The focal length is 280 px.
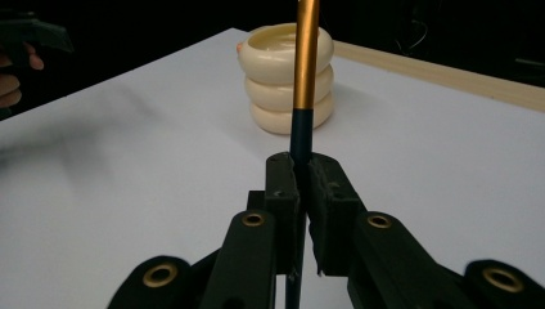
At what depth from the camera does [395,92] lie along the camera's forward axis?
36.2cm

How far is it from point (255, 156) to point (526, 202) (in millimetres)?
240

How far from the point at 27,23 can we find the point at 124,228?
25.6 cm

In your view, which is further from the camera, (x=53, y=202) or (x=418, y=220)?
(x=53, y=202)

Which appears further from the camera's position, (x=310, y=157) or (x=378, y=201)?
(x=378, y=201)

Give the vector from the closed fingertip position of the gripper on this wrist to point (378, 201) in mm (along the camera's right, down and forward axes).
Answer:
(84, 32, 129)

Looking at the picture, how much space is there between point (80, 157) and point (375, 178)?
14.13 inches

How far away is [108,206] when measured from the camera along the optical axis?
0.29 metres

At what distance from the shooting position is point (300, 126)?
3.41 inches

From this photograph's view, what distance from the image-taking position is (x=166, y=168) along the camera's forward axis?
31.7cm

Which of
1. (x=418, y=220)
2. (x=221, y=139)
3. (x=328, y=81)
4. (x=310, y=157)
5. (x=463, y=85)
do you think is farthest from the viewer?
(x=463, y=85)

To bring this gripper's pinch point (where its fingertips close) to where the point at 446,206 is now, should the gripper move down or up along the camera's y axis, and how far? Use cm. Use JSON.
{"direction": "down", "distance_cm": 3.4}

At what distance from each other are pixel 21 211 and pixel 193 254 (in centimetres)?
22.0

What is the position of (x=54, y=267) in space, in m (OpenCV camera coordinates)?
(-0.189, 0.097, 0.241)

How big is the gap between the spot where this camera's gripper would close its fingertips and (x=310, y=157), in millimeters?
24

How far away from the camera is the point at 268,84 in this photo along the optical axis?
286 mm

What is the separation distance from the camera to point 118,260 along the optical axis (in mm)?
237

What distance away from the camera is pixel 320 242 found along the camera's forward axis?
75mm

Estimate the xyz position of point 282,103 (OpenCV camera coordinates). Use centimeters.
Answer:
(1.1, -5.4, 29.3)

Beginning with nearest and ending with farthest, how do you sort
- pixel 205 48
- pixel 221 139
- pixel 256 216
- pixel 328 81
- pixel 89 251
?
pixel 256 216
pixel 89 251
pixel 328 81
pixel 221 139
pixel 205 48

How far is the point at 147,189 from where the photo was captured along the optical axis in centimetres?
29.5

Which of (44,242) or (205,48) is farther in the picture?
(205,48)

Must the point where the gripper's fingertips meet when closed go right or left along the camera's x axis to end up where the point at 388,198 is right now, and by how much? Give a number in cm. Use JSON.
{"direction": "right", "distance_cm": 9.3}

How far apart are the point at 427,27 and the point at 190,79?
1.45 meters

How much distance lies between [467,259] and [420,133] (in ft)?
0.47

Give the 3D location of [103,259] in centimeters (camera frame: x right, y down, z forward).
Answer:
(-14.5, 9.0, 24.0)

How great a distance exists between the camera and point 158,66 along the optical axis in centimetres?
55.5
